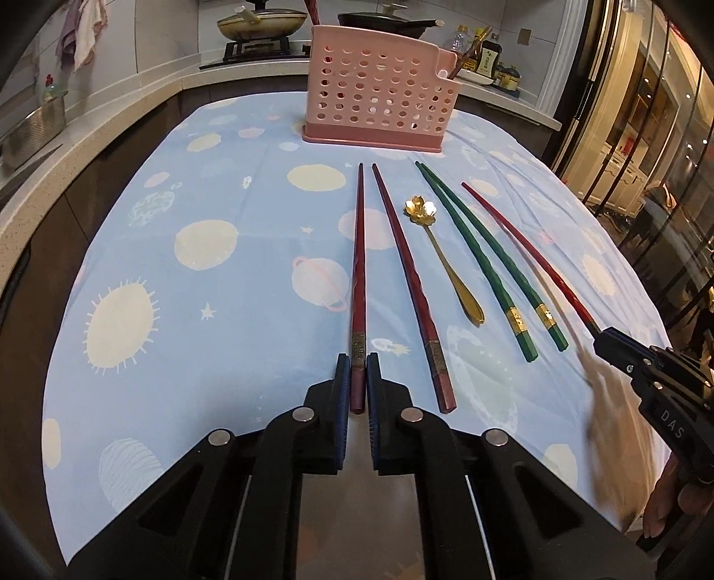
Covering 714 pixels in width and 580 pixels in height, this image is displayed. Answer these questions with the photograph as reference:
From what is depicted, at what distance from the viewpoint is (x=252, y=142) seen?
0.275 metres

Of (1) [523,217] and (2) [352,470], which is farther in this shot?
(1) [523,217]

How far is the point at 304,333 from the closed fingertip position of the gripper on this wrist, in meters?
0.034

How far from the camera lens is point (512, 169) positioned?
1.129 feet

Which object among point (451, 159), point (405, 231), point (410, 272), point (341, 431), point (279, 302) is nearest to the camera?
point (341, 431)

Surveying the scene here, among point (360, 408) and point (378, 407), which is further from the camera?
point (360, 408)

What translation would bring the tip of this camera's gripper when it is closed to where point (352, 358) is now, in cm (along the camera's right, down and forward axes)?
(-0.2, 0.0, 0.4)

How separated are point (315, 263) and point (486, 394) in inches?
5.14

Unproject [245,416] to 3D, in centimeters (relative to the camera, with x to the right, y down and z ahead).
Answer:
(-5.3, 6.0, 11.2)

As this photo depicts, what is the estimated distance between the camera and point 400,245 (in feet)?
0.632

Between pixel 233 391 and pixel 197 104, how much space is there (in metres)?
0.797

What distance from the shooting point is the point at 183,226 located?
7.04 inches

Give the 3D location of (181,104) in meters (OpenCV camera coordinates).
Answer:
(-0.486, -0.512, 0.512)

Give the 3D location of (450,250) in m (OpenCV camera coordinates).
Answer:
(0.071, -0.030, 0.201)

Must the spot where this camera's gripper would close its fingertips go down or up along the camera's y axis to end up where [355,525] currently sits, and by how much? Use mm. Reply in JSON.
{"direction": "down", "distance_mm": 68}

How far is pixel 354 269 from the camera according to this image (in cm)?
17.5

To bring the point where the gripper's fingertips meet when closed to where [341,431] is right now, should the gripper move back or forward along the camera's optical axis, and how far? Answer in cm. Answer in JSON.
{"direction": "back", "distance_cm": 5.9}

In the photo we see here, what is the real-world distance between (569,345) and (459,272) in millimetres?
107

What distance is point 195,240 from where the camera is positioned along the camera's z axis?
172mm

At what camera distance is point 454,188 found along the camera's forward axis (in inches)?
10.45

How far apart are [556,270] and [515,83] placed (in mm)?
1178

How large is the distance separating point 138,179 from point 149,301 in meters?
0.193

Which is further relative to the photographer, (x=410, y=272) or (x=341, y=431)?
(x=410, y=272)

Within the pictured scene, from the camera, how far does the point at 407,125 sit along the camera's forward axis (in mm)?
288

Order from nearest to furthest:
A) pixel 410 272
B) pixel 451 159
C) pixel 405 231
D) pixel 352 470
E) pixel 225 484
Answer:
pixel 225 484 < pixel 352 470 < pixel 410 272 < pixel 405 231 < pixel 451 159

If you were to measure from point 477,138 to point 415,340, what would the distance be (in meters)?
0.442

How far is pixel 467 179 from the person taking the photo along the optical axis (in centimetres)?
28.8
